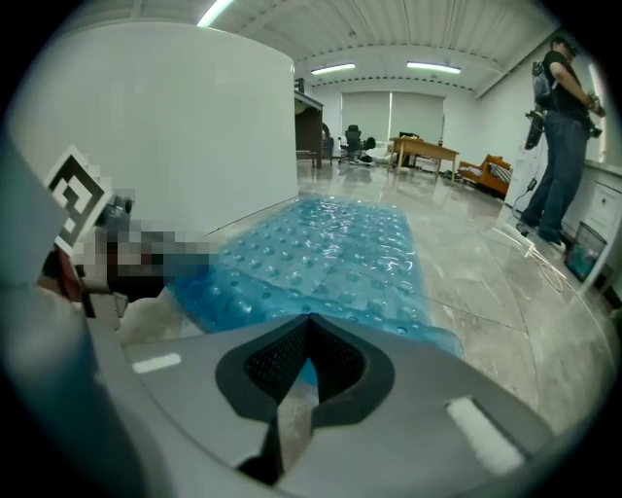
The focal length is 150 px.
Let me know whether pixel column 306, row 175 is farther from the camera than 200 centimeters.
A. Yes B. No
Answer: B
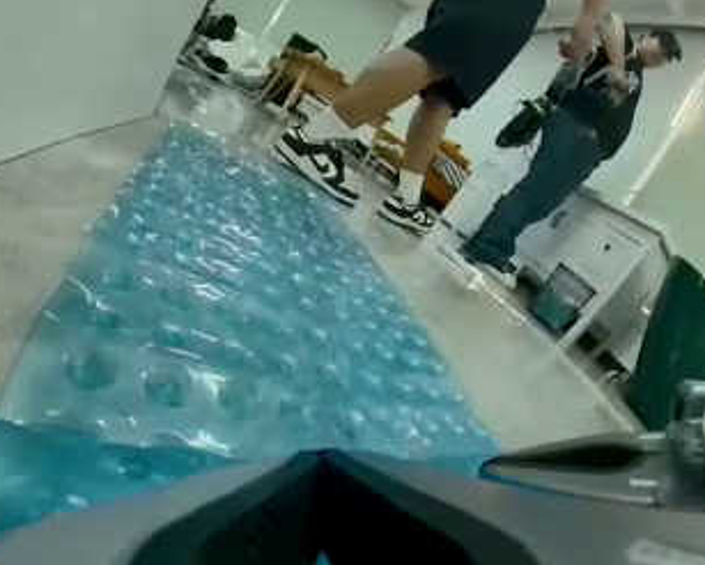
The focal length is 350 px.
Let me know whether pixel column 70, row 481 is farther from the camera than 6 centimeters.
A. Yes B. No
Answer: A
